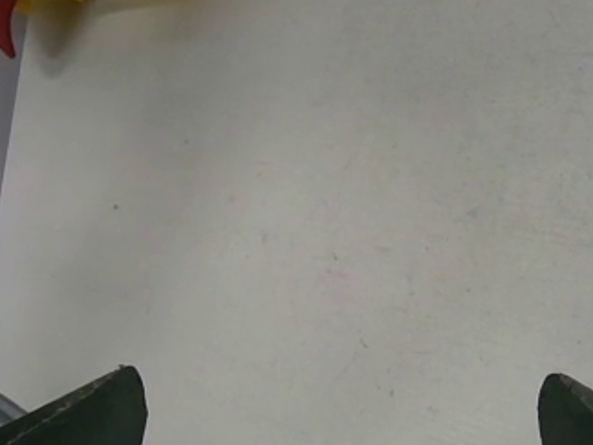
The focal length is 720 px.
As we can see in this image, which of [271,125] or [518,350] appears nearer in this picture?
[518,350]

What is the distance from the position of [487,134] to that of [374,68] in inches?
3.74

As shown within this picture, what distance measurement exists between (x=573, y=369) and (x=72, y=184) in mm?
521

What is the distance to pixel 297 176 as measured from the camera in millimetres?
463

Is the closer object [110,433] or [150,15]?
[110,433]

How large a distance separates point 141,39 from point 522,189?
1.314ft

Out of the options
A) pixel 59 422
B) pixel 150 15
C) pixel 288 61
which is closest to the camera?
pixel 59 422

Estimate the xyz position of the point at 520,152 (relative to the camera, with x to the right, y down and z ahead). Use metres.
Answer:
(0.108, -0.034, 0.344)

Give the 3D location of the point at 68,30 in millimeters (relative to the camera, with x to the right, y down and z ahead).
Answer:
(-218, -183, 744)

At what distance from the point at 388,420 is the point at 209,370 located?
0.541 feet

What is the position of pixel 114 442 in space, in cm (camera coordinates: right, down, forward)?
(-3.4, 4.1, 13.2)

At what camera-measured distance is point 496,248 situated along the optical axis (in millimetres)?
345

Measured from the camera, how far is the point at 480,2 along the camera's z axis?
377 millimetres

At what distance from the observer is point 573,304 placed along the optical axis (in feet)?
1.016

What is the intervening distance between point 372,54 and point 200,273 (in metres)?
0.200

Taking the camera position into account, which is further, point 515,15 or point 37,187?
point 37,187

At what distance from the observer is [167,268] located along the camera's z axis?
0.557 meters

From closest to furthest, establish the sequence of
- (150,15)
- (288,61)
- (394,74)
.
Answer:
1. (394,74)
2. (288,61)
3. (150,15)

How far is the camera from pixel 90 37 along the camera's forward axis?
709mm

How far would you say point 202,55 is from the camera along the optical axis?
563 mm

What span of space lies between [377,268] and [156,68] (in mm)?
301

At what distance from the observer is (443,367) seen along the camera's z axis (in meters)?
0.356

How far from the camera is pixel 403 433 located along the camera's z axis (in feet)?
1.207
